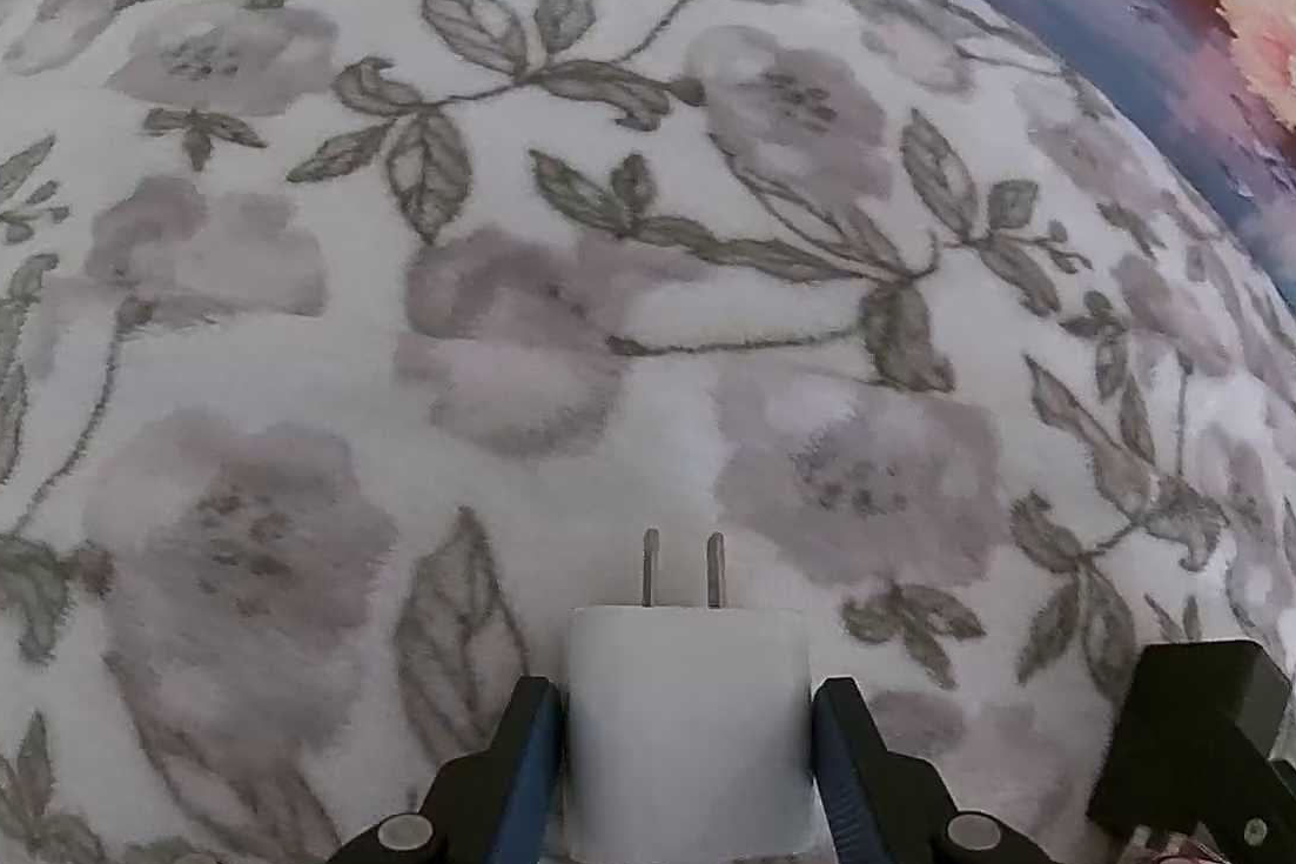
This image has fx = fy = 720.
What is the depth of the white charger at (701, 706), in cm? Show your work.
Real size ≈ 4.0 cm
Endpoints: (568, 709), (810, 704)
Size in pixels = sqrt((810 - 568)^2 + (709 - 704)^2) = 242 px
Distance from the camera = focal length * real size / size in pixels = 720 * 4.0 / 242 = 11.9 cm
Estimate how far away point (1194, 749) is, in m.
0.132
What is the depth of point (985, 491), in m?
0.169
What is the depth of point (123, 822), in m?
0.100
